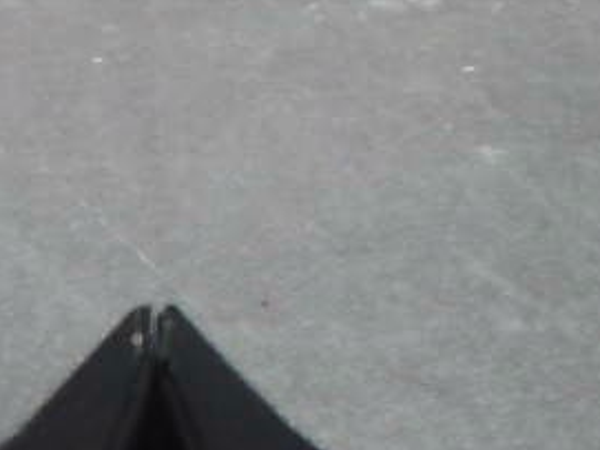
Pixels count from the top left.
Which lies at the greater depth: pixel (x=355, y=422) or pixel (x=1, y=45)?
pixel (x=1, y=45)
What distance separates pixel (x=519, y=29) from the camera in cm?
42.4
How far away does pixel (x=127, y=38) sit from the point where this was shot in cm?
39.5
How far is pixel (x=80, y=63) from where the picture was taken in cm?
37.7
